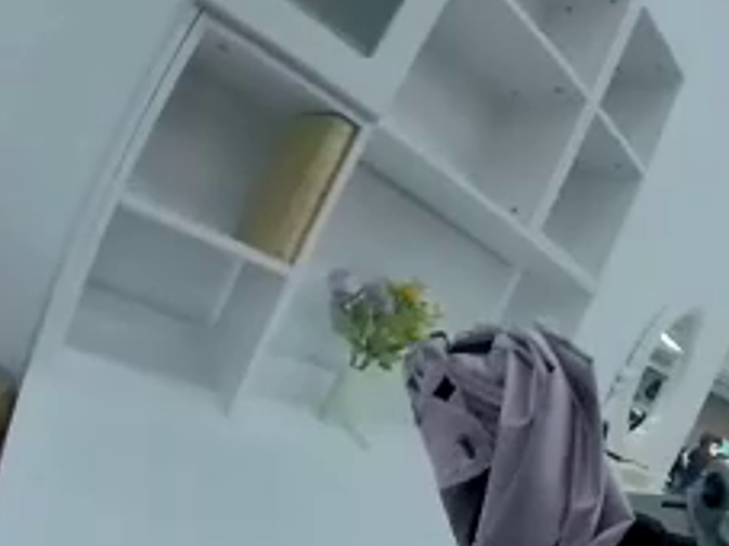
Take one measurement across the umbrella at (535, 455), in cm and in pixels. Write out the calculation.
Physical size: about 6.6 cm
Opposite edges: (438, 482), (602, 437)
Apparent size = sqrt((602 - 438)^2 + (482 - 437)^2) = 170 px
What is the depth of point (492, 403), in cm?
18.0
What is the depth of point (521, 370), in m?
0.174
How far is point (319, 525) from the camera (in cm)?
57.5
